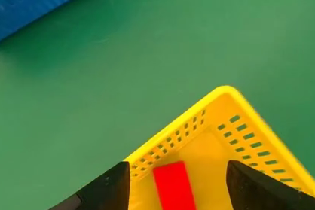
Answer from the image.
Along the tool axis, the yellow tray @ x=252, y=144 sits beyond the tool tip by 0.053 metres.
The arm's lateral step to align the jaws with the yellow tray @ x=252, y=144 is 0.054 metres to the right.
